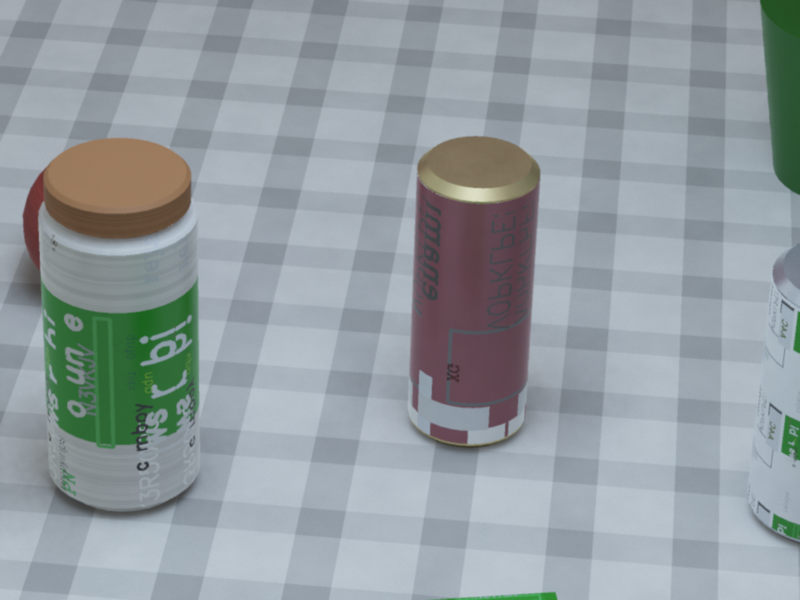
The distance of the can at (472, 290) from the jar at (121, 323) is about 16 centimeters.
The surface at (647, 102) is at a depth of 161 centimeters.
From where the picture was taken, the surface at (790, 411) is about 125 centimeters away.
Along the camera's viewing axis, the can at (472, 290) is 128 centimeters out.
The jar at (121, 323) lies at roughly 123 centimeters from the camera.
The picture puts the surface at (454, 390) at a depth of 131 centimeters.
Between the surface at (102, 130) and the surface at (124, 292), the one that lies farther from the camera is the surface at (102, 130).
